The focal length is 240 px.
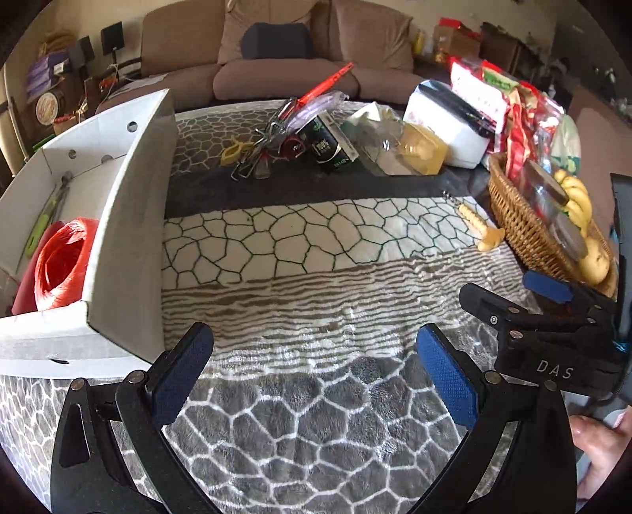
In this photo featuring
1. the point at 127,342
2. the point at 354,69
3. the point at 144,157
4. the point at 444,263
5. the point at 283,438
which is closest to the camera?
the point at 127,342

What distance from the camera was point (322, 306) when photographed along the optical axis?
20.1cm

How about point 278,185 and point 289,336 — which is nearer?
point 289,336

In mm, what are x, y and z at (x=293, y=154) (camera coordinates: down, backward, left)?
(-144, -329, 30)

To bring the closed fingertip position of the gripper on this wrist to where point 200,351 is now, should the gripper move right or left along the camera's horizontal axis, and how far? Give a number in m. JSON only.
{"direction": "left", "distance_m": 0.050}

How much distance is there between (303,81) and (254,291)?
3.257ft

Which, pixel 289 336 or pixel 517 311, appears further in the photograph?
pixel 289 336

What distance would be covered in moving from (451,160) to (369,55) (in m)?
1.28

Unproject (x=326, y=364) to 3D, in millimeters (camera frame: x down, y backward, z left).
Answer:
(83, -171, -9)

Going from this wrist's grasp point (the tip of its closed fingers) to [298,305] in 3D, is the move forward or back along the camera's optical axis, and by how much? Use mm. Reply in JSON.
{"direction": "forward", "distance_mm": 69}

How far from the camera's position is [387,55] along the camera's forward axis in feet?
3.61

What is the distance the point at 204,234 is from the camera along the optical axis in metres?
0.24

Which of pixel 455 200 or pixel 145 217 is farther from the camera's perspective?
pixel 455 200

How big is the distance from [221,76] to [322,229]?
0.99 m

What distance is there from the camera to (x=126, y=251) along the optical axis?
13.1cm

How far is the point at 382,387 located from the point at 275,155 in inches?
12.53

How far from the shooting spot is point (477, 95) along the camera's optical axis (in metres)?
0.33

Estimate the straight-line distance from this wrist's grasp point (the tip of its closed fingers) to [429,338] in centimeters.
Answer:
6.2

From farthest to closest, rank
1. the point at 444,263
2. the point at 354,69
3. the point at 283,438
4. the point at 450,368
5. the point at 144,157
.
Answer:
1. the point at 354,69
2. the point at 444,263
3. the point at 144,157
4. the point at 283,438
5. the point at 450,368

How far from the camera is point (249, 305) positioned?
7.68 inches

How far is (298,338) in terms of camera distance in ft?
0.60

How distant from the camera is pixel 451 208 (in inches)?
12.05

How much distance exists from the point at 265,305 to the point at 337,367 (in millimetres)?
77

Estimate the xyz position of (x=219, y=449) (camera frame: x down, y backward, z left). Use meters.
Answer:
(0.136, -0.121, 0.066)

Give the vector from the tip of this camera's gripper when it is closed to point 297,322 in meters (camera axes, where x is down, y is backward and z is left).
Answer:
(0.019, -0.060, 0.013)

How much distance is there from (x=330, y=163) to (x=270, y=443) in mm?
303

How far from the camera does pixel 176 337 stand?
168 millimetres
